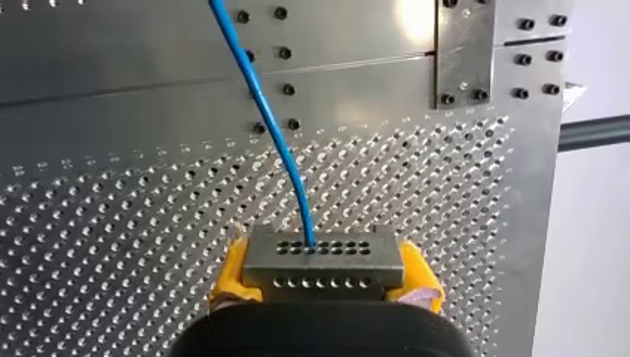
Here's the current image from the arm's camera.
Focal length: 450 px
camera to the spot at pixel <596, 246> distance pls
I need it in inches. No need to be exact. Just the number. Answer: 20
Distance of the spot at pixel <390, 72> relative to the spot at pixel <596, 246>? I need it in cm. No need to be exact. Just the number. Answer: 33
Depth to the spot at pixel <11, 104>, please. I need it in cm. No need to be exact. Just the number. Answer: 36
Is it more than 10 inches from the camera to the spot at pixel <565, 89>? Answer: yep
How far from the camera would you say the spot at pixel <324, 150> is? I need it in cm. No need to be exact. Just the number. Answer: 41
